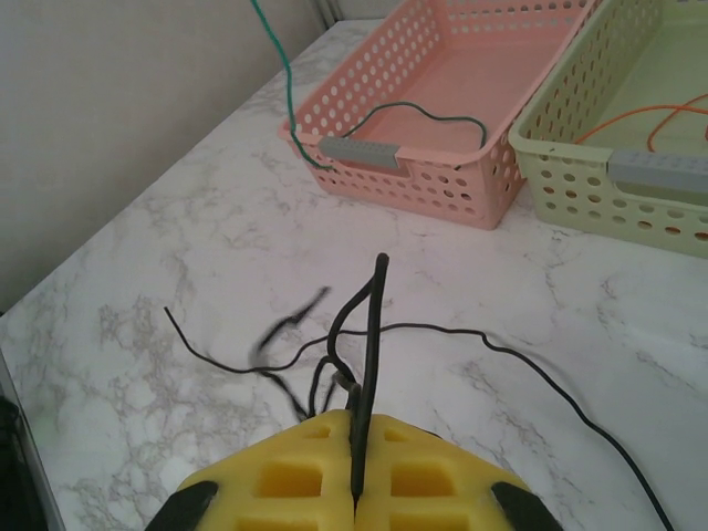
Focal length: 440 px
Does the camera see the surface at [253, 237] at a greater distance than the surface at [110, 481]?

Yes.

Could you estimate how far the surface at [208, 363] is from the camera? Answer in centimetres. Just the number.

37

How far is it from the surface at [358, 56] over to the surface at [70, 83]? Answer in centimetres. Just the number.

40

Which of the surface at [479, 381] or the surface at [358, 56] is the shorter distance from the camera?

surface at [479, 381]

